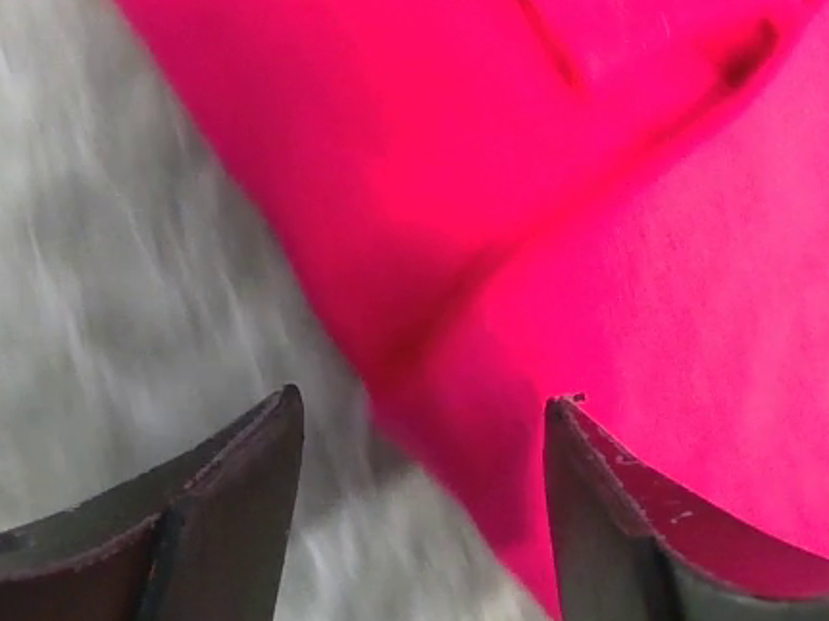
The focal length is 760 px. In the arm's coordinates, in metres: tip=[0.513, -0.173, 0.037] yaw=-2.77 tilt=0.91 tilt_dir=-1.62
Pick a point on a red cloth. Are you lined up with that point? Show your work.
Red cloth: at (649, 135)
Going straight down, the gripper lands at: (401, 404)
Offset right in the image ≈ 0.059 m
Offset up in the image ≈ 0.060 m
Image right, in the arm's axes = (cos(yaw), sin(yaw)) = (cos(-2.77), sin(-2.77)) = (-0.932, -0.363)
Image up, in the arm's axes = (-sin(yaw), cos(yaw)) = (0.363, -0.932)
Move = offset right * image right + offset up * image up = 0.059 * (-0.932, -0.363) + 0.060 * (0.363, -0.932) = (-0.033, -0.077) m
New position = tip + move = (0.513, -0.173) + (-0.033, -0.077) = (0.480, -0.250) m
Distance to move = sqrt((-0.033)^2 + (-0.077)^2) = 0.084 m
Lined up (within 0.02 m)? 0.084 >= 0.02, so no
